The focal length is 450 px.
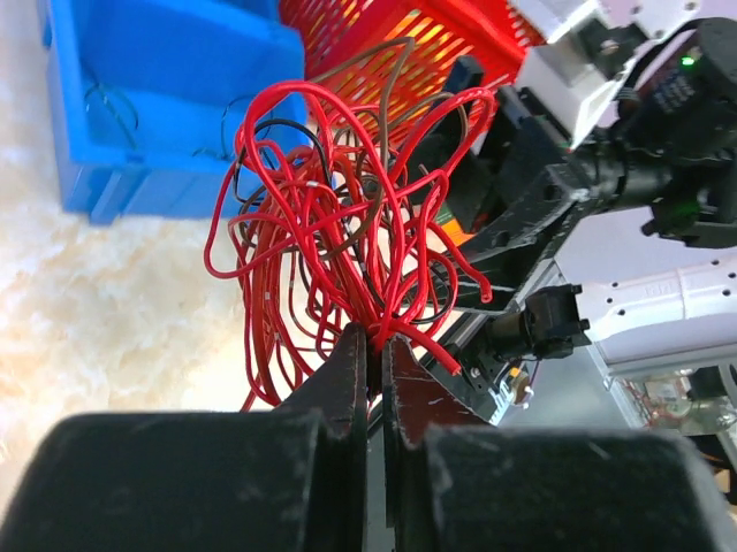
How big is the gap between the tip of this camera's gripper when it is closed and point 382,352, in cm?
3.3

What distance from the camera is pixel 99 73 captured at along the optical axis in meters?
0.386

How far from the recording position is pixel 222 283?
42.3 centimetres

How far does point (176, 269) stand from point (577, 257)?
0.745 metres

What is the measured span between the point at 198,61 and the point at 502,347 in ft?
1.661

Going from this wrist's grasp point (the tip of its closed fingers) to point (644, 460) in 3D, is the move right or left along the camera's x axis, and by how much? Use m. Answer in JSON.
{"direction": "right", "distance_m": 0.018}

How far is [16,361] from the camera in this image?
30.6 centimetres

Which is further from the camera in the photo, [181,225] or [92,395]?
[181,225]

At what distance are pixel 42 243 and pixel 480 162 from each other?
1.070 feet

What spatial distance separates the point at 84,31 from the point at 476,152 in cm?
31.4

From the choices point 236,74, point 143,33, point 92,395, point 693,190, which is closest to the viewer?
point 693,190

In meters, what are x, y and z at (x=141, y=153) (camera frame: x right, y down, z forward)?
(-0.153, -0.081, 0.292)

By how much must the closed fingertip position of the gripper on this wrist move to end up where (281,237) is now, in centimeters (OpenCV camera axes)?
(-3.2, -3.2, 0.1)

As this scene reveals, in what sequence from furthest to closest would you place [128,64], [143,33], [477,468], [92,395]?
[128,64]
[143,33]
[92,395]
[477,468]

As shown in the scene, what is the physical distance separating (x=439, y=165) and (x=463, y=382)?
0.384 metres

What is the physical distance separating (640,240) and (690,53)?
2.137ft

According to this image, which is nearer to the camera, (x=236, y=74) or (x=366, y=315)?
(x=366, y=315)

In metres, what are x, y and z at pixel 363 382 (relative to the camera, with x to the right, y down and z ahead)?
(-0.002, 0.022, 0.095)

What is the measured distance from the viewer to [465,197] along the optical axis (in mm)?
299

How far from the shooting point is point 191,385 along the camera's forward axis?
37.7 cm

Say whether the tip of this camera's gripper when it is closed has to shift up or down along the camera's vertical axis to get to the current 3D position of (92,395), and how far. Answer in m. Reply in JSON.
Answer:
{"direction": "down", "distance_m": 0.068}

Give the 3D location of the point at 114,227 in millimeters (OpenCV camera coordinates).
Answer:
(-218, -42, 375)

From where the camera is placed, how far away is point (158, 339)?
0.370 m

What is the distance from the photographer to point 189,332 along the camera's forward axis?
0.389m

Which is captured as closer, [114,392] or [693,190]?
[693,190]

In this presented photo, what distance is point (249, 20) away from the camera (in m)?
0.392

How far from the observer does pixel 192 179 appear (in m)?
0.338
